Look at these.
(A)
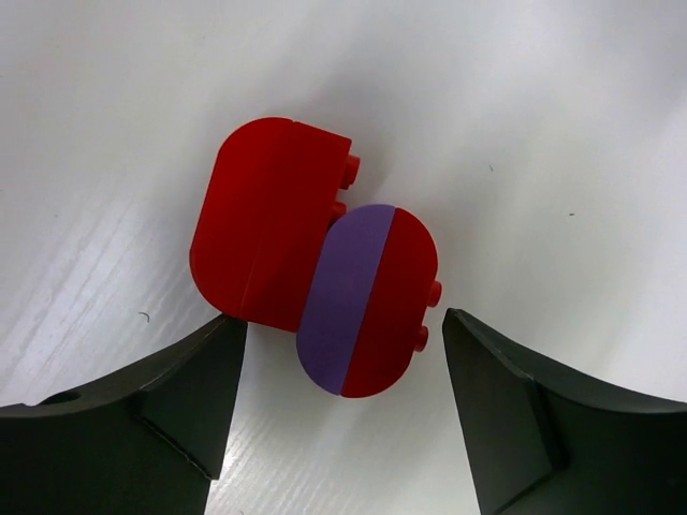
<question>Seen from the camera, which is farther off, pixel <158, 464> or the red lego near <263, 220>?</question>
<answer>the red lego near <263, 220></answer>
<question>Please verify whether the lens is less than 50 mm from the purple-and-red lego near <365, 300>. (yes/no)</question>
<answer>no</answer>
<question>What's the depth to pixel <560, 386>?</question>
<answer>82 mm</answer>
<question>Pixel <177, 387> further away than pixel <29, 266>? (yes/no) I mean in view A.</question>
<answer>no</answer>
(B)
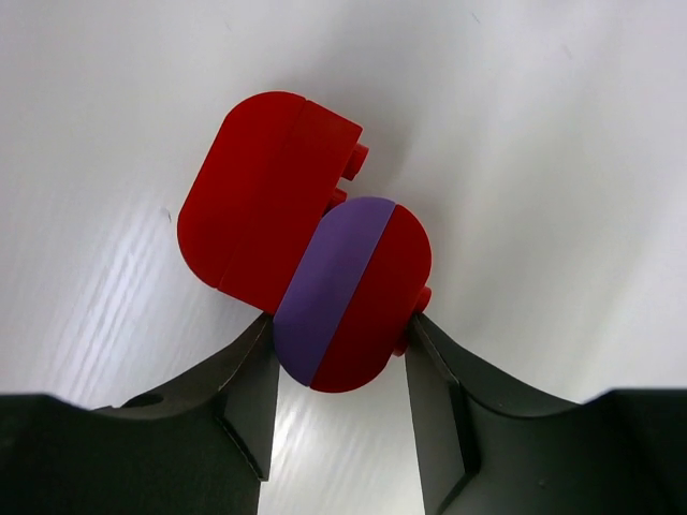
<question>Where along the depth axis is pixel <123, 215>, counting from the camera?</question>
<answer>165 mm</answer>
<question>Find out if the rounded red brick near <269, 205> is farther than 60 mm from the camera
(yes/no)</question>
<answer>yes</answer>
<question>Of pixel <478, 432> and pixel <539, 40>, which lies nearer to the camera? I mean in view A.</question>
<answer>pixel <478, 432></answer>
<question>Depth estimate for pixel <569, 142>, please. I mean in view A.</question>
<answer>171 mm</answer>
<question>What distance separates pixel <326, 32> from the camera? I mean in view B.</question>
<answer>163 mm</answer>
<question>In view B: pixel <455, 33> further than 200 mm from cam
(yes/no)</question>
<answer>no</answer>
